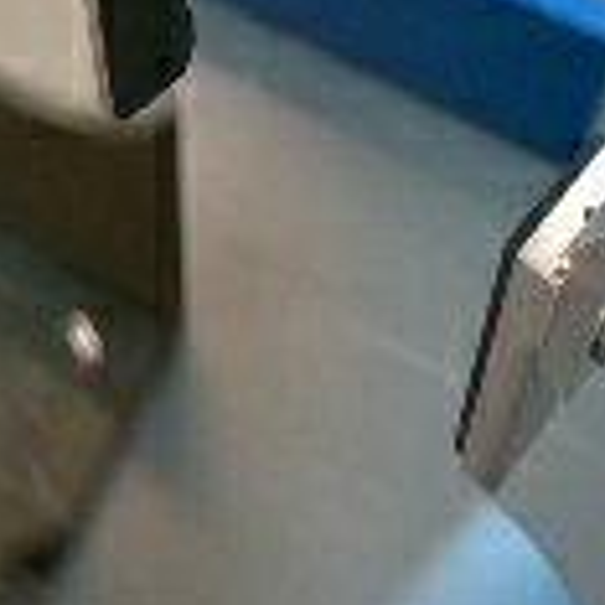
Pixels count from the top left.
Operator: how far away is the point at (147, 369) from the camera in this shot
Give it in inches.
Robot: 10.6 in
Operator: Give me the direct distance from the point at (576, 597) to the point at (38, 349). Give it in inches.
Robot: 7.3 in
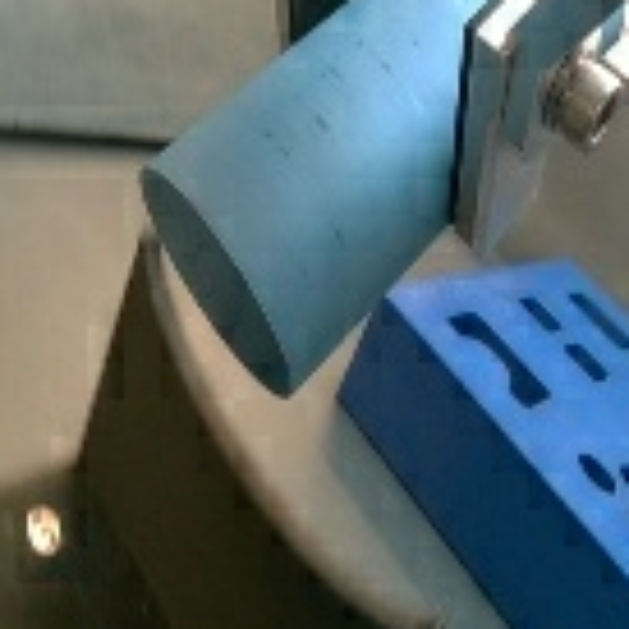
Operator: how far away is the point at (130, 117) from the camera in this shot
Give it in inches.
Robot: 16.4 in
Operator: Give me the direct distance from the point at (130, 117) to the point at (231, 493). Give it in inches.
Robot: 10.3 in
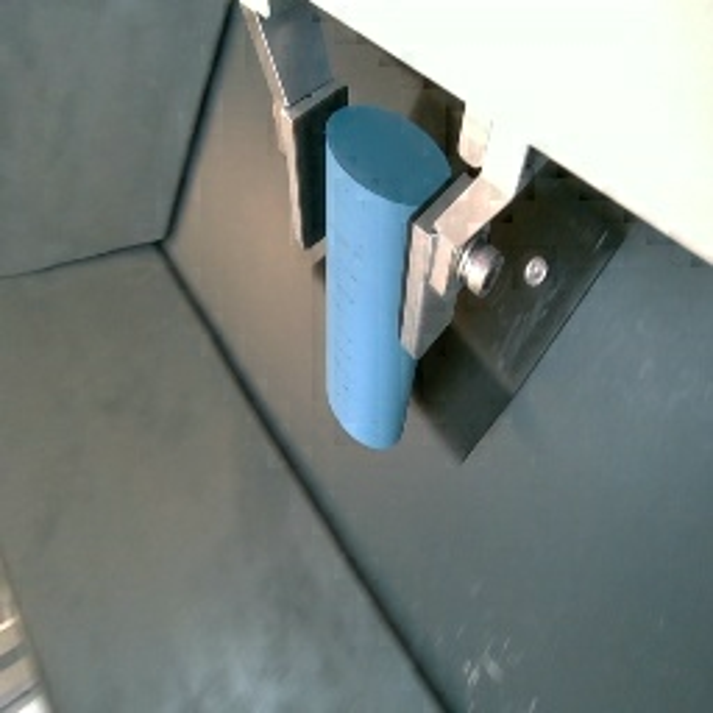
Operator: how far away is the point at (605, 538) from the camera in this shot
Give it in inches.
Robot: 8.5 in
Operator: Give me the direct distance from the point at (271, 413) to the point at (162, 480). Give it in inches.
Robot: 3.6 in
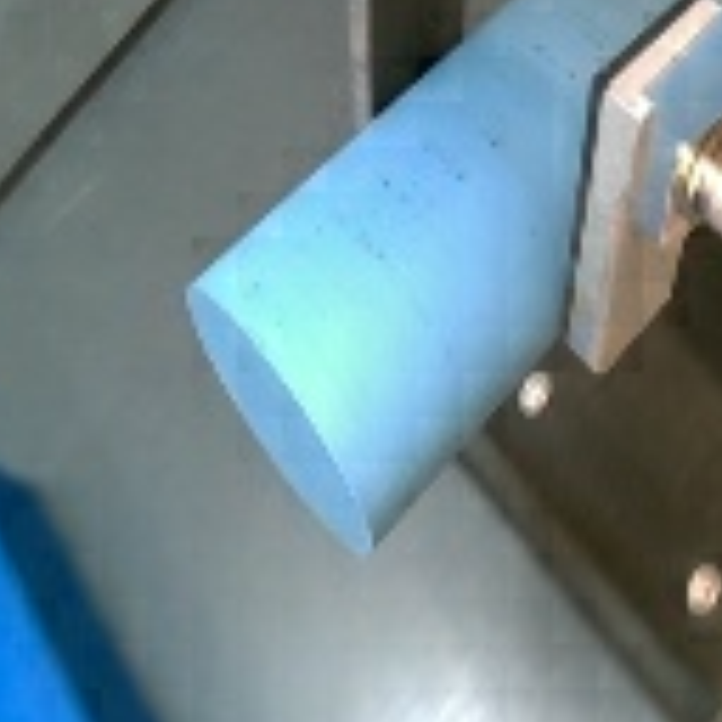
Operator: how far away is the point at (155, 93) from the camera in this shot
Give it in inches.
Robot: 16.0 in
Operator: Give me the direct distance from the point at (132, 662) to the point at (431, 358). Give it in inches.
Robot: 9.6 in
